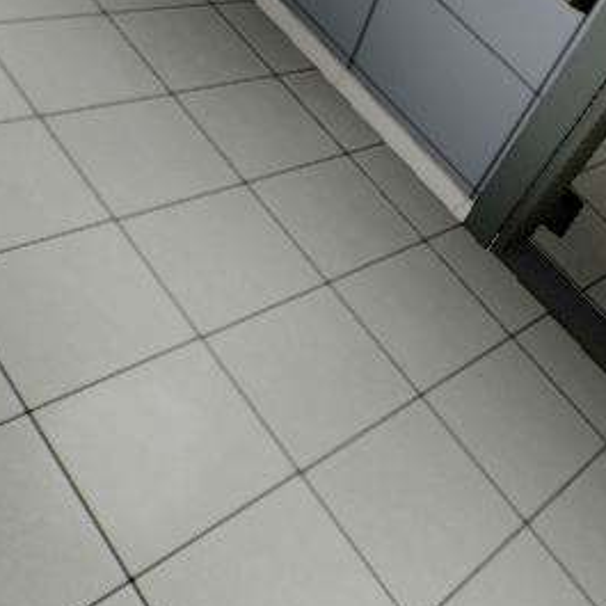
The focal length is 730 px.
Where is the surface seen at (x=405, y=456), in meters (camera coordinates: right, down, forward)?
(0.32, 0.45, 2.19)

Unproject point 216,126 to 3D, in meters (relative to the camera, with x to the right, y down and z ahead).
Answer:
(-0.31, -0.68, 2.83)

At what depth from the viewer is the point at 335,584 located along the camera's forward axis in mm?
1910

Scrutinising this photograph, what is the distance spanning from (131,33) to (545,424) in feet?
7.24

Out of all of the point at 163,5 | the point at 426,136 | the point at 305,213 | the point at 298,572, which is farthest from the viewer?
the point at 163,5

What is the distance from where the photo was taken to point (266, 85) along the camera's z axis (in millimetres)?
3080

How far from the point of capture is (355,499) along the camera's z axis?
2064 mm

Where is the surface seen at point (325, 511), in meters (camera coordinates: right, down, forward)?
(0.08, 0.56, 2.02)

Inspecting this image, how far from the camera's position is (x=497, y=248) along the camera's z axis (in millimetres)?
2830

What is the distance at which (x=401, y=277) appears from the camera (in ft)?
8.63

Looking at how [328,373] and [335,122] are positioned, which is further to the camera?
[335,122]

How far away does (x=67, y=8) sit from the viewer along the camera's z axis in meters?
3.00

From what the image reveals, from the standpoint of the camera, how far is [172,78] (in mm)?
2928

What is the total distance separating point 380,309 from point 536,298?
0.69 meters

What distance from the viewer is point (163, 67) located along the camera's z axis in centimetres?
295

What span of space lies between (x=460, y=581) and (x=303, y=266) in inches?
44.2

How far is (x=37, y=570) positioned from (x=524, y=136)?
197cm

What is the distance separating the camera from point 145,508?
1.91 metres

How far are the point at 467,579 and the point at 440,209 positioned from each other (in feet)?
4.84

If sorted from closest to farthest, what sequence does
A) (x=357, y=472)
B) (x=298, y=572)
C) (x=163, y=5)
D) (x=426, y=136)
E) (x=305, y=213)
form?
(x=298, y=572) → (x=357, y=472) → (x=305, y=213) → (x=426, y=136) → (x=163, y=5)

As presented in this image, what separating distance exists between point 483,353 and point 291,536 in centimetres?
97

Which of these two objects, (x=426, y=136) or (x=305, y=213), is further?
(x=426, y=136)

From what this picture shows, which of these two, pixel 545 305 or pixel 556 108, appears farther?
pixel 545 305
